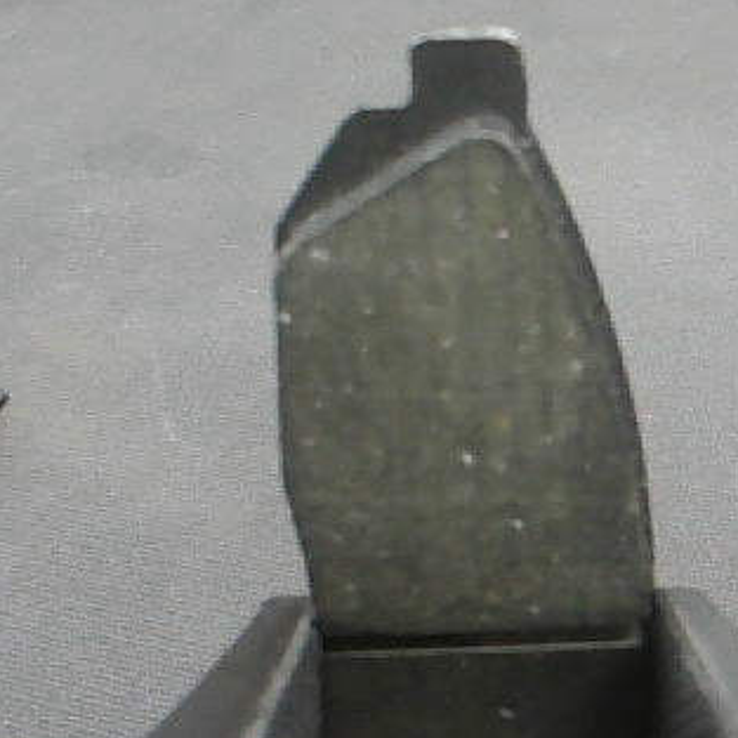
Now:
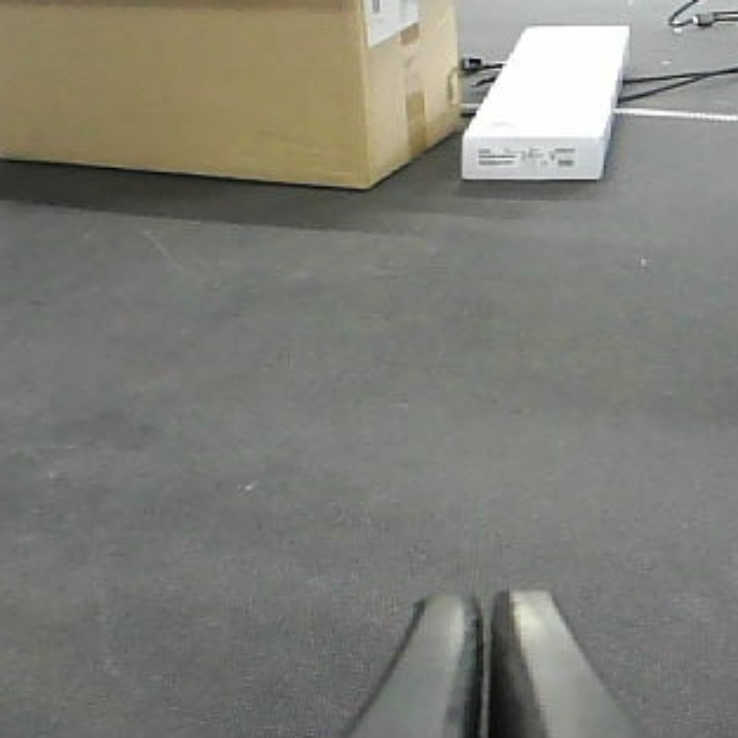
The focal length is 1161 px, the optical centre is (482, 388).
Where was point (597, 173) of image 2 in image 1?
out of view
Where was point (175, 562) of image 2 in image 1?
[227, 309]
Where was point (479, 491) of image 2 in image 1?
hidden
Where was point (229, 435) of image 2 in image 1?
[275, 156]
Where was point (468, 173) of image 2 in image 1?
out of view
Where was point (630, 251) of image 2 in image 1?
out of view
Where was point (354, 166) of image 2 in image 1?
out of view
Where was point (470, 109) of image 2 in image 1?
out of view
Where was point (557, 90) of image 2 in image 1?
out of view
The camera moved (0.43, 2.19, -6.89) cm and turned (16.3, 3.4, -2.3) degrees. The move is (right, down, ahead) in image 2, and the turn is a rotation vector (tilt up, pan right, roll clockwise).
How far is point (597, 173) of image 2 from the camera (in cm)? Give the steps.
Same point in image 1: out of view, so can't triangulate
Depth by eye ≈ 113.9 cm
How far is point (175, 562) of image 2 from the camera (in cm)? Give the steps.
Same point in image 1: (227, 309)
Lens distortion: small
With the camera's turn undone = (227, 309) rotated by (-16.3, -3.4, 2.3) degrees = (144, 633)
Parallax in y = 633 − 562 = 71 px
Pixels from centre = 633 − 388 = 245 px
Depth = (focal length × move down − pixels from centre × move ahead) ÷ parallax = (1161 × 2.19 − 245 × (-6.89)) ÷ 71 = (2542.59 − (-1688.05)) ÷ 71 = 4230.64 ÷ 71 = 59.6 cm
